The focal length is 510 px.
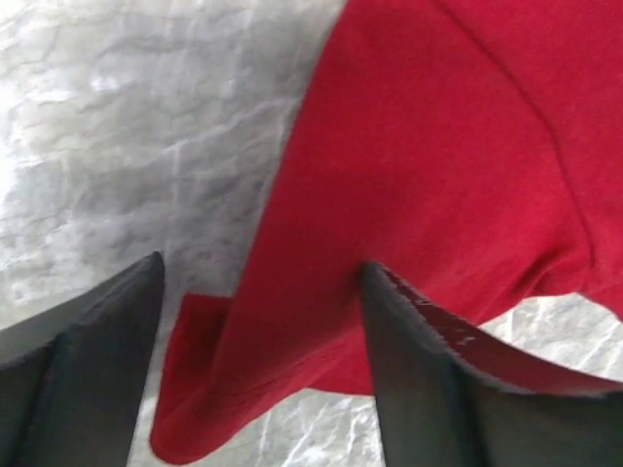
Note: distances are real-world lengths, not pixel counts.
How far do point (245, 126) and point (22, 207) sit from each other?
6.9 cm

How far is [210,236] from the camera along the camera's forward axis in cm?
16.5

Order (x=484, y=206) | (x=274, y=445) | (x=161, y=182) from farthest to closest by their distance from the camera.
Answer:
1. (x=274, y=445)
2. (x=484, y=206)
3. (x=161, y=182)

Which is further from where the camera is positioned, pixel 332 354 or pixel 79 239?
pixel 332 354

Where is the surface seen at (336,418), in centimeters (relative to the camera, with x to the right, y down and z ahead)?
(1.0, 7.9, 22.0)

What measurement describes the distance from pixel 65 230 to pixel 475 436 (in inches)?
4.98

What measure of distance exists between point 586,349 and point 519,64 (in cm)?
17.2

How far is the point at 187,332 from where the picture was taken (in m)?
0.167

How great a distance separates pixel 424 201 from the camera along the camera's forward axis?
0.174 meters

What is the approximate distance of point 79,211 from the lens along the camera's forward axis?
0.476ft

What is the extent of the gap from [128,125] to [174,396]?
0.290ft

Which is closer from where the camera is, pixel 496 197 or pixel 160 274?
pixel 160 274

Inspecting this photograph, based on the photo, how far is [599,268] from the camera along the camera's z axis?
21.5 centimetres

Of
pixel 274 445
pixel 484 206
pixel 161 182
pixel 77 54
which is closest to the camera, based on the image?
pixel 77 54

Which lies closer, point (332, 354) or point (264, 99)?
point (264, 99)

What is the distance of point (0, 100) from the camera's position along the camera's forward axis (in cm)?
12.6

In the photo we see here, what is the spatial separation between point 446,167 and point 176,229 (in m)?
0.092

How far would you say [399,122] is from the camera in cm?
16.3

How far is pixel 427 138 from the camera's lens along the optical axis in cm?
16.8

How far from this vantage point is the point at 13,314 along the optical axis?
149 millimetres

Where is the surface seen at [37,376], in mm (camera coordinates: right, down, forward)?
(-41, 21, 74)

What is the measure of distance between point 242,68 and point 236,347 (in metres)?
0.087

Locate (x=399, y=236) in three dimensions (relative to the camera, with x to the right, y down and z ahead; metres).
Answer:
(0.030, 0.001, 0.174)
